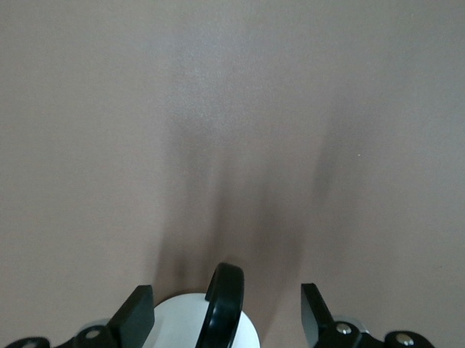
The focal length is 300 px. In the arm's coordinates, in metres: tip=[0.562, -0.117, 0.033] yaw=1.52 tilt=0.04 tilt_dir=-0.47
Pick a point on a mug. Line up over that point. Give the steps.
Mug: at (203, 330)
Going straight down, the gripper lands at: (227, 292)
Gap right in the image ≈ -0.010 m
Gap up in the image ≈ -0.007 m
Image right, in the arm's axes = (cos(yaw), sin(yaw)) = (cos(1.52), sin(1.52)) = (0.051, 0.999)
Image up, in the arm's axes = (-sin(yaw), cos(yaw)) = (-0.999, 0.051)
Move = gap right × image right + gap up × image up = -0.010 × (0.051, 0.999) + (-0.007) × (-0.999, 0.051) = (0.006, -0.010) m
New position = tip + move = (0.562, -0.117) + (0.006, -0.010) = (0.568, -0.127) m
Length of the move = √(0.006² + (-0.010)²) = 0.012 m
Lined up before moving (within 0.02 m)? 0.012 < 0.02, so yes
